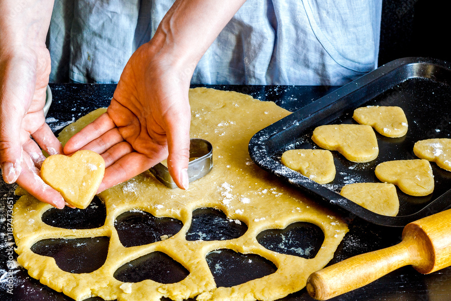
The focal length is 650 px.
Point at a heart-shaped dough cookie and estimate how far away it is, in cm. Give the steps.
Location: (348, 141)
Edges: (313, 132), (378, 148)
Size in the image = sqrt((378 - 313)^2 + (148 - 132)^2) = 67 px
Actual size: about 6.3 cm
Distance from the camera = focal length * actual size / size in the image = 650 * 6.3 / 67 = 61.1 cm
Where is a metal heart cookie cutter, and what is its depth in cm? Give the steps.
Location: (194, 164)
Edges: (158, 180), (212, 150)
Size in the image = sqrt((212 - 158)^2 + (180 - 150)^2) = 62 px
Actual size: about 5.3 cm
Distance from the camera = focal length * actual size / size in the image = 650 * 5.3 / 62 = 55.6 cm
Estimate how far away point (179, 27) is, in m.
0.57
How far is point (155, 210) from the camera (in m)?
0.54
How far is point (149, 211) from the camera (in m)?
0.55
